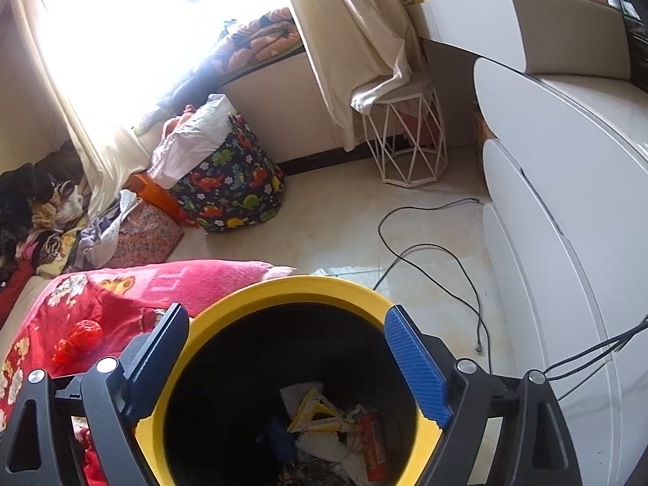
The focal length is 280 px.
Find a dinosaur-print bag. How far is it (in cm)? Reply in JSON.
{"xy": [234, 187], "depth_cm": 122.2}
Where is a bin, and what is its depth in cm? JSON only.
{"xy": [287, 331], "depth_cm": 29.3}
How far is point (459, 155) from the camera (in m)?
1.10
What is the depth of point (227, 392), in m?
0.29
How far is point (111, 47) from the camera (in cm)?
140.7
